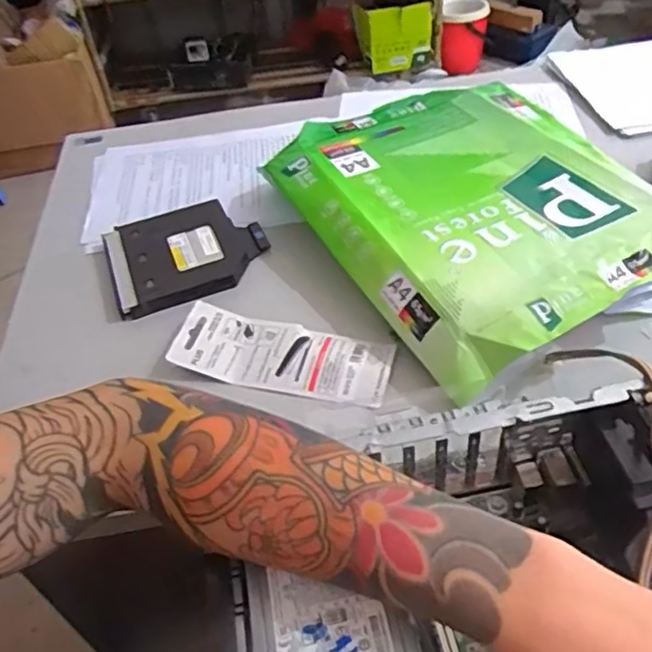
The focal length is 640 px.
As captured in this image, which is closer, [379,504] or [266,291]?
[379,504]

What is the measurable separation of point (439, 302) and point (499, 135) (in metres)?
0.255

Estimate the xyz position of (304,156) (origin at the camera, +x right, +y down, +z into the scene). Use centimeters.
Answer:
(-2.2, -17.3, 65.2)

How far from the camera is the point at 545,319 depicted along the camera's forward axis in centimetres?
47.4

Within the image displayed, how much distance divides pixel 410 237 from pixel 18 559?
377 millimetres

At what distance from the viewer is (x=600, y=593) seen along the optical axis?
25.8 cm

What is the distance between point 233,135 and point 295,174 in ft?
0.870

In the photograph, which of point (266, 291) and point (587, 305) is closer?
point (587, 305)

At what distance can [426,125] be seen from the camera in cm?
69.4

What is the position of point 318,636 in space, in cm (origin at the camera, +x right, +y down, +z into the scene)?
(-0.3, 14.3, 29.4)

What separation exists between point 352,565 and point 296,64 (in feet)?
9.110

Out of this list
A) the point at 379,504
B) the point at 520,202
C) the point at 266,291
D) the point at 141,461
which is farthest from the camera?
the point at 266,291

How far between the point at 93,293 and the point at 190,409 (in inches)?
14.44

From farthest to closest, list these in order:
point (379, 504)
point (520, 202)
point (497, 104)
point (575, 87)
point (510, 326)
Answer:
point (575, 87), point (497, 104), point (520, 202), point (510, 326), point (379, 504)

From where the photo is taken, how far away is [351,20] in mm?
2549

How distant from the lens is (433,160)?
64.2 cm

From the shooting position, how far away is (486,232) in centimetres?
54.1

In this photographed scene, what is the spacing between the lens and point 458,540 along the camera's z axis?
0.898 ft

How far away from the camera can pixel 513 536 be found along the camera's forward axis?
276 millimetres

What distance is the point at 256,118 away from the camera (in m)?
0.899

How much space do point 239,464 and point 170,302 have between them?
34.5cm

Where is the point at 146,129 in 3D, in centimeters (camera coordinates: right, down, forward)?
(-25.9, -28.3, 91.7)

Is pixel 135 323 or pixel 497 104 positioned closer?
pixel 135 323
